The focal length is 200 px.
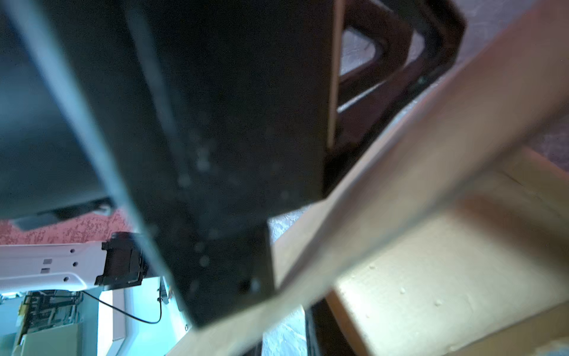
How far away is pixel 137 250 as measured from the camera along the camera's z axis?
351mm

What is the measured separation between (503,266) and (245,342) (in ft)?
0.63

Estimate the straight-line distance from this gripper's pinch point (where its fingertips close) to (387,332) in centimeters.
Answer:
15.5

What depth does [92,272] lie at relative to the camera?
301mm

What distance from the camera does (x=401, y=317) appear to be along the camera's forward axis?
0.577 feet

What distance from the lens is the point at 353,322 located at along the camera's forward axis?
0.20 metres

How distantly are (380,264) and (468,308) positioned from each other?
0.210ft

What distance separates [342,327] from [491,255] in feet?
0.46

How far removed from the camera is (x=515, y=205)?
0.15 metres

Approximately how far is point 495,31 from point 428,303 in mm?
226

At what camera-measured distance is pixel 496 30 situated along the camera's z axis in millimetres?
173

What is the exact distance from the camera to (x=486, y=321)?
14.1 cm

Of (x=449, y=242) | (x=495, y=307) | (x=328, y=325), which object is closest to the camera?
(x=328, y=325)

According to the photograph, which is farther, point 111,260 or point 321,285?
point 111,260

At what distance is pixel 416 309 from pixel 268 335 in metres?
0.18

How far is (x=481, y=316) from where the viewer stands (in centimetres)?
14.3

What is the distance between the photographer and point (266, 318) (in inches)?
2.75

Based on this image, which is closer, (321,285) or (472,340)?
(321,285)

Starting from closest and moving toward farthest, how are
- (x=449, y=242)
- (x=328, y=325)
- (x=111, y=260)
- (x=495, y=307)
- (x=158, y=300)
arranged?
(x=328, y=325) → (x=495, y=307) → (x=449, y=242) → (x=111, y=260) → (x=158, y=300)

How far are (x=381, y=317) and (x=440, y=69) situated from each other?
7.86 inches

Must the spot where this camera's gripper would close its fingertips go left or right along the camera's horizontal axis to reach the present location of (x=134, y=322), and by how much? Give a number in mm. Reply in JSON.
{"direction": "left", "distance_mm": 386}

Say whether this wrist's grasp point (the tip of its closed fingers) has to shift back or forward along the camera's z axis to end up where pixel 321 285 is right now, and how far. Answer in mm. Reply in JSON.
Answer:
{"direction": "back", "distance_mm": 22}

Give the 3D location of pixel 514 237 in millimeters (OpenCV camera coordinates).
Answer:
(168, 44, 144)

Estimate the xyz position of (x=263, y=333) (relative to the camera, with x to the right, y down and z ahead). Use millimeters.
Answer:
(-6, 54, 72)

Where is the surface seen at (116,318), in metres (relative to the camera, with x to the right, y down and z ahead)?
(-0.455, 0.377, 0.550)

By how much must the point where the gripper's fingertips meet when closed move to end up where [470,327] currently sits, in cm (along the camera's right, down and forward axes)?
(13.8, 5.5, 5.0)

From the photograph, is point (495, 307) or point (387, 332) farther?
point (387, 332)
